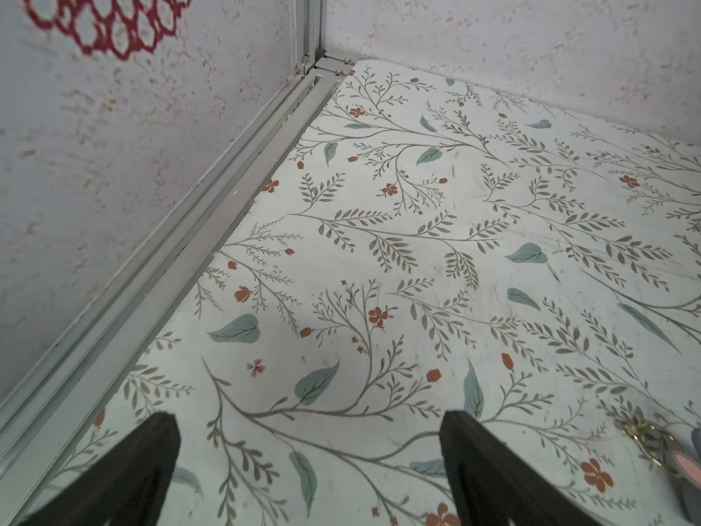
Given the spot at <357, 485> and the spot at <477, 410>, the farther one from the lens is the spot at <477, 410>.
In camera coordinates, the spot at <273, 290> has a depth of 20.5 centimetres.
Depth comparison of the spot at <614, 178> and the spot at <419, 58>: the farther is the spot at <419, 58>.
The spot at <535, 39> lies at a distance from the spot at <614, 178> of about 16.5 centimetres.
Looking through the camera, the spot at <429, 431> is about 17.5 centimetres away.
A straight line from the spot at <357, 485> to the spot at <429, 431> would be 4.9 centimetres long.
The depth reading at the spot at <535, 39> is 34.0 centimetres.
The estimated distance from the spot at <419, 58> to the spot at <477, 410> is 38.3 centimetres.
